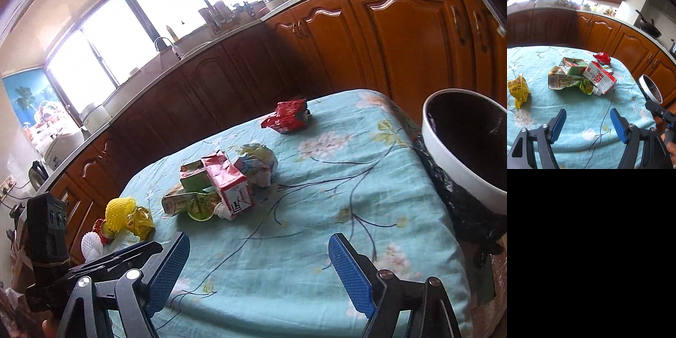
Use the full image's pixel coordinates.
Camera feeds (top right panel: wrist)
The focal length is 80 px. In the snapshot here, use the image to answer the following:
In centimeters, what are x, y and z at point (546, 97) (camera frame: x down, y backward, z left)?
(3.0, -17.9, 11.1)

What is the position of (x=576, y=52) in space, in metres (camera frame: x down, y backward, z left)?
(-0.160, -0.375, 0.075)

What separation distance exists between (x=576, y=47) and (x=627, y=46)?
2.825ft

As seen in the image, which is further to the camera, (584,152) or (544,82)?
(544,82)

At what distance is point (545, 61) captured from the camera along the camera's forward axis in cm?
26.4

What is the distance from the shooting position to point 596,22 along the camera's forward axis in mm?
839

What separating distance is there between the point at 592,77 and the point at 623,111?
0.482 feet

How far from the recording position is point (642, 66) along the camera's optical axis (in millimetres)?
684

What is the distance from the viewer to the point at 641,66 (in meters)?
0.688

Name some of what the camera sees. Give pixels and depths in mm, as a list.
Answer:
- crumpled pouch (563, 80): 200 mm
- green carton (574, 65): 221 mm
- red-and-white milk carton (600, 78): 223 mm
- yellow wrapper (519, 91): 120 mm
- table (537, 106): 154 mm

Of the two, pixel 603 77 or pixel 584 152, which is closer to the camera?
pixel 584 152

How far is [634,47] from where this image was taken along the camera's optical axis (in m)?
0.674

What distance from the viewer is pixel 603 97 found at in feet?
0.805

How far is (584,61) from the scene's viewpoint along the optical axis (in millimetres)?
277

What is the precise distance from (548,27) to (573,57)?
1.157m

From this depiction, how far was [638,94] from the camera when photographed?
32.0 centimetres

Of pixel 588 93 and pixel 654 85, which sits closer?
pixel 588 93

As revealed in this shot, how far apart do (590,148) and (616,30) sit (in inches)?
38.32
